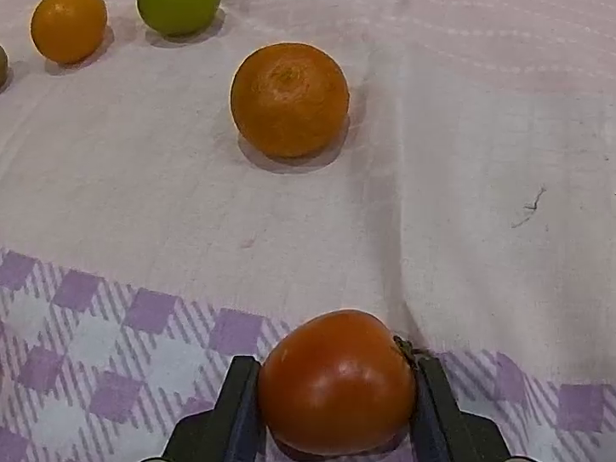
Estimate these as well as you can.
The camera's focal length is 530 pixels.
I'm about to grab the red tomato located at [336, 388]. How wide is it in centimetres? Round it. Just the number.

3

